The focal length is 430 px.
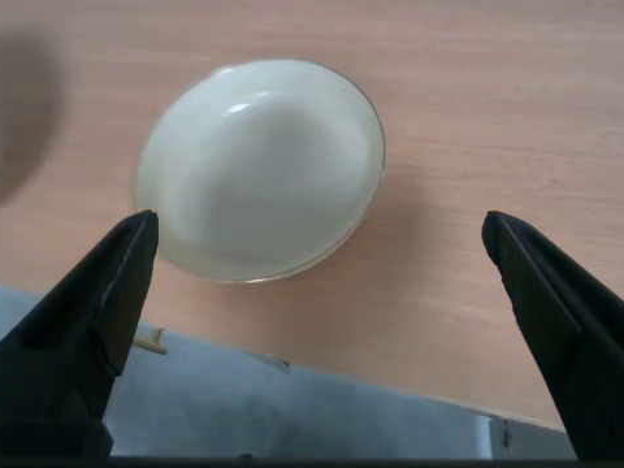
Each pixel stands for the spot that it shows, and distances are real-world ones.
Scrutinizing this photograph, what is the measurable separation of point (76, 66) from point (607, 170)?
327mm

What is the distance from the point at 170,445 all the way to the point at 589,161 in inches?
38.36

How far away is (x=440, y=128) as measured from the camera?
22.7 cm

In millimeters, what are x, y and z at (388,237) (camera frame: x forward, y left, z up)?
(201, -35, -1)

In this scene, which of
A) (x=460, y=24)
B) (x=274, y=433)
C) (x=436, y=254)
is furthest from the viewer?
(x=274, y=433)

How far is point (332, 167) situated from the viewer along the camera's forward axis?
0.22 meters

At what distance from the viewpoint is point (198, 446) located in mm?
909

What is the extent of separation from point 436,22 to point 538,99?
0.274ft

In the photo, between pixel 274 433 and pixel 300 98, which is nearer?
pixel 300 98

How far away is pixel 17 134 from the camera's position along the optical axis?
0.27 metres

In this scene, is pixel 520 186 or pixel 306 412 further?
pixel 306 412

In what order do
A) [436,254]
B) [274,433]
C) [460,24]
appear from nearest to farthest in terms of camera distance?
1. [436,254]
2. [460,24]
3. [274,433]

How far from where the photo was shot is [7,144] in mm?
269

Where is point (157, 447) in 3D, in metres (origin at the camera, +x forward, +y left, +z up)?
(0.921, 0.340, -0.472)

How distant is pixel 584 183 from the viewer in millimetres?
202

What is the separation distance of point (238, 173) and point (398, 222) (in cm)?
8.8

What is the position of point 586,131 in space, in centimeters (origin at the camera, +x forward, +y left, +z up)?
(21.6, -13.6, 5.1)

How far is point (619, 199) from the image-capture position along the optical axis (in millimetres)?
196

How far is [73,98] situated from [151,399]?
0.86 m

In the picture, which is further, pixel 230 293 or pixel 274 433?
pixel 274 433

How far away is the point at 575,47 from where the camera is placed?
0.24 m

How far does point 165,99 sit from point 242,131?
0.06 metres

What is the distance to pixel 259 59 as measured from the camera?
0.27 m
